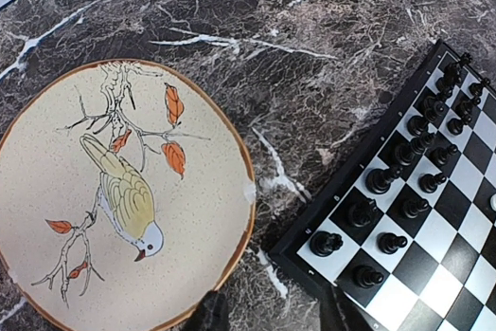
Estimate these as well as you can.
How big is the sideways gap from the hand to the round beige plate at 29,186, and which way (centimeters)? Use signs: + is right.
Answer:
-18.0
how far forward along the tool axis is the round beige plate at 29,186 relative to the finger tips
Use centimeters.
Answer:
9.8
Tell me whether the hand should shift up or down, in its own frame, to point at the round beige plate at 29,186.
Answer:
down
